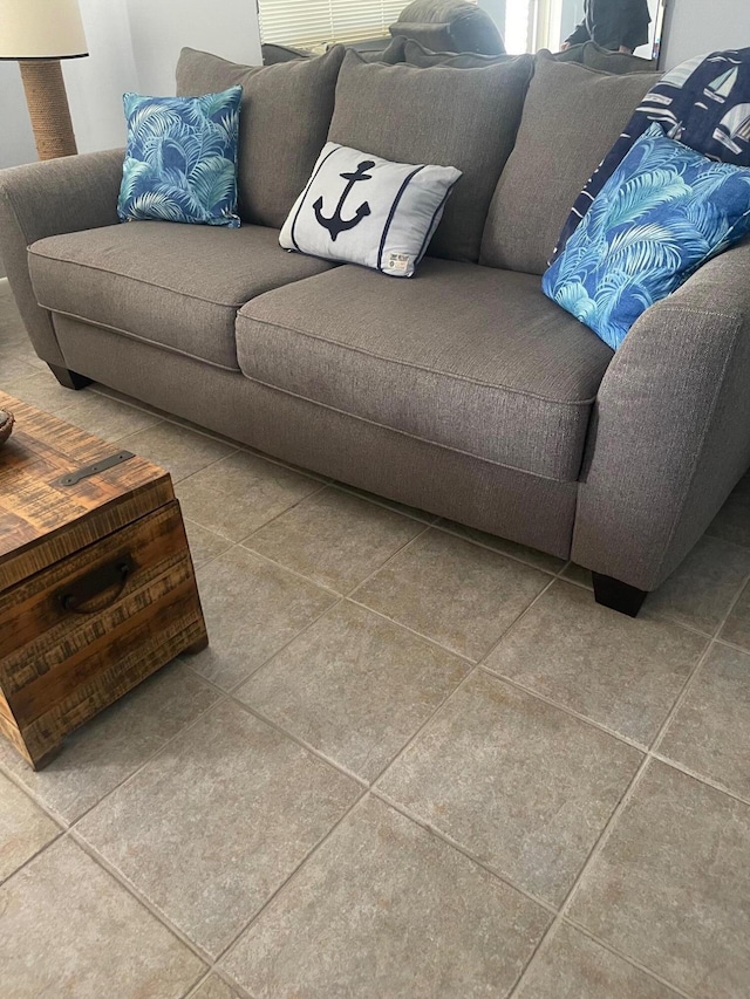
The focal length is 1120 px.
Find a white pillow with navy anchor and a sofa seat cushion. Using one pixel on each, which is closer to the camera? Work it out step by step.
White pillow with navy anchor: pixel (368, 210), depth: about 280.4 cm
Sofa seat cushion: pixel (434, 360), depth: about 237.0 cm
Compare the depths: 237.0 < 280.4
Closer: sofa seat cushion
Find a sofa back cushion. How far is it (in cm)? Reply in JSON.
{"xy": [554, 157], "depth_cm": 271.4}
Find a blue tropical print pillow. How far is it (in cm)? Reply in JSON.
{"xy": [182, 158], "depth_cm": 318.5}
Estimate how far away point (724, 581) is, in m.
2.457
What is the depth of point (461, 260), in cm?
293.4
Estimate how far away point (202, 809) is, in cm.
204.6
